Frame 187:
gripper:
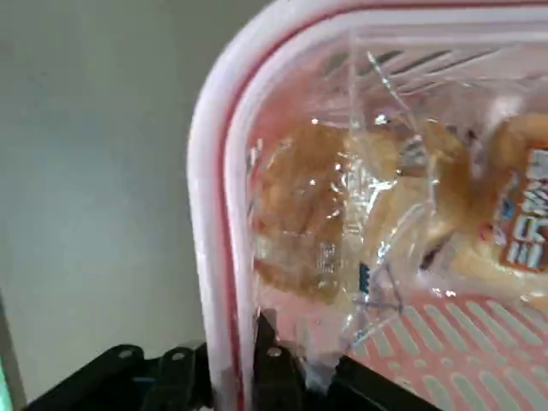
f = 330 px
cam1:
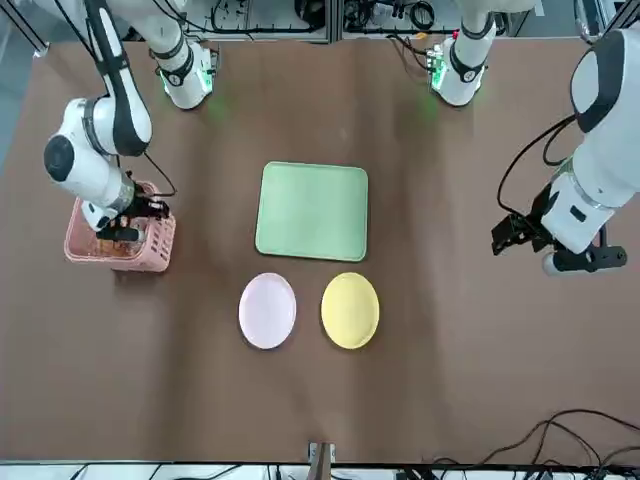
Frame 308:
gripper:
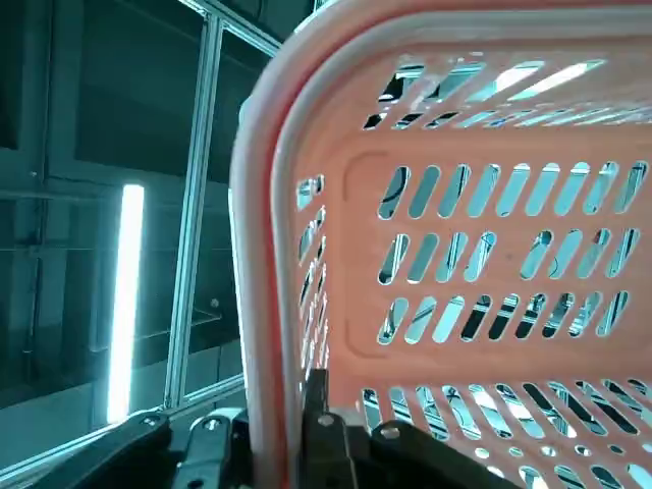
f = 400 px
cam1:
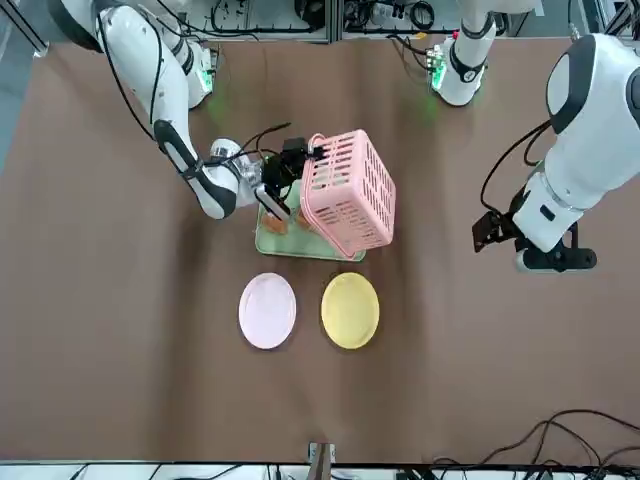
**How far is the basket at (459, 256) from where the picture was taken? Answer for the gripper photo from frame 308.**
Roughly 243mm

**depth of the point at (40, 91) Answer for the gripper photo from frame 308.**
Roughly 2237mm

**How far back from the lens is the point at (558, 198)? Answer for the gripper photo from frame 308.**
Roughly 234mm

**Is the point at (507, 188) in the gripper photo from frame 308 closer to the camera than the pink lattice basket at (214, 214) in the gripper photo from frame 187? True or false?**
False

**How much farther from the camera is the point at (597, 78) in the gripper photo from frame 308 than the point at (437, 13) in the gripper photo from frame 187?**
44mm

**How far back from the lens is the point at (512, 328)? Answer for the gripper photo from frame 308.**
Roughly 252mm

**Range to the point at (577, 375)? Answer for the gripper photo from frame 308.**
Roughly 252mm

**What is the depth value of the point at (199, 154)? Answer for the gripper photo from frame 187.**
Roughly 88mm

